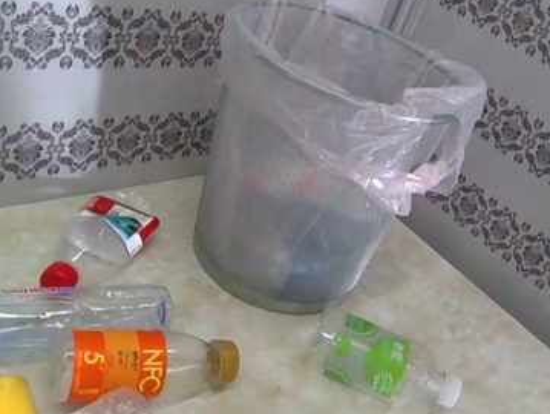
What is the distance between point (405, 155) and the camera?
544 mm

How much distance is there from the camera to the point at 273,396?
590 mm

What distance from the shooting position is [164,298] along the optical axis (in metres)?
0.60

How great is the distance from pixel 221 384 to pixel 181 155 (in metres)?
0.35

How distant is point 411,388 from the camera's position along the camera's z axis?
2.041 feet

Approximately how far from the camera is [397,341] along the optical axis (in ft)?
2.02

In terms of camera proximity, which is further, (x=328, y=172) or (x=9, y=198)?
(x=9, y=198)

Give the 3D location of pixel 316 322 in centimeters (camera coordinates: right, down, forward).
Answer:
(4.8, 13.2, 69.0)

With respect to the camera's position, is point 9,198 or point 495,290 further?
point 495,290

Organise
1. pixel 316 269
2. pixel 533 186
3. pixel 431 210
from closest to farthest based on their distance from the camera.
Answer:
pixel 316 269 → pixel 533 186 → pixel 431 210

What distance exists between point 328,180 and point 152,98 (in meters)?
0.28

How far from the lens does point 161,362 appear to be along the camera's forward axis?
0.52 meters

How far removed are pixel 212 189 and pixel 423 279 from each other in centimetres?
33.3

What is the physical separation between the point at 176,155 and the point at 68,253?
0.22m

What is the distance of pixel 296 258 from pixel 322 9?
30.0 centimetres

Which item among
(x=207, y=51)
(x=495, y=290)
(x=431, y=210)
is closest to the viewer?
(x=207, y=51)

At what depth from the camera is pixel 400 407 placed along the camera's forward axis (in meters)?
0.62

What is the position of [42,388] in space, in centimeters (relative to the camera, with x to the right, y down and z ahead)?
(-19.5, 15.3, 52.9)

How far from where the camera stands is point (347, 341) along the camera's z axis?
0.60 meters

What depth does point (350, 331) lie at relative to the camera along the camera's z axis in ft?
2.00

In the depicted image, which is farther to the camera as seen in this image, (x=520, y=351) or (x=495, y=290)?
(x=495, y=290)

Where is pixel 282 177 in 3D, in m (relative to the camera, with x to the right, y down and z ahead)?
(0.008, -0.029, 0.583)

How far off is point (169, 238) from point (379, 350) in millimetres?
287
